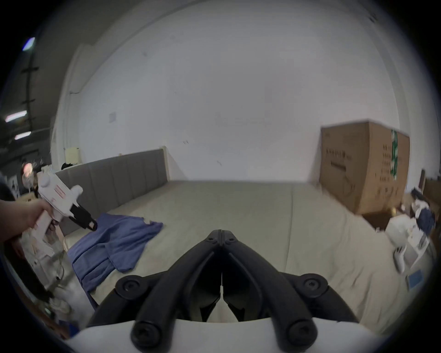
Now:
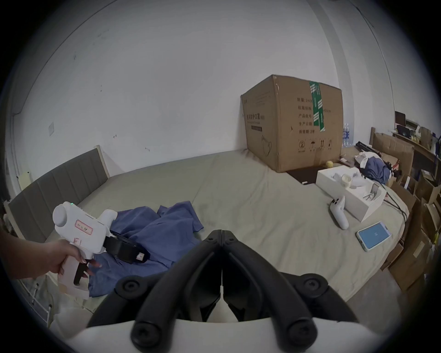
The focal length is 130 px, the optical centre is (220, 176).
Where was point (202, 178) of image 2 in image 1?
[288, 211]
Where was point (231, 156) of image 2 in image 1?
[307, 189]
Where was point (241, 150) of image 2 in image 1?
[314, 183]
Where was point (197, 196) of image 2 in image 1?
[292, 232]
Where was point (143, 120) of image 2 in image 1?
[220, 132]
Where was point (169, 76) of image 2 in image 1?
[252, 93]
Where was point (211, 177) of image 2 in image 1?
[298, 212]
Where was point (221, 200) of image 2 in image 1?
[317, 241]
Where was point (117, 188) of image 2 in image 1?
[183, 197]
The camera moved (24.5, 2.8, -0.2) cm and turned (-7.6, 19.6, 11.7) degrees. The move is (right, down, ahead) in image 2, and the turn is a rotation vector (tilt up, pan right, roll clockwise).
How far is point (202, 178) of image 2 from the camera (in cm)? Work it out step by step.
Match in image 1: (288, 211)
Lens distortion: too large to triangulate
Depth ≈ 69.5 cm
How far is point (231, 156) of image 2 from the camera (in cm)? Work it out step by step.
Match in image 1: (307, 189)
Lens distortion: too large to triangulate
Depth ≈ 100.4 cm
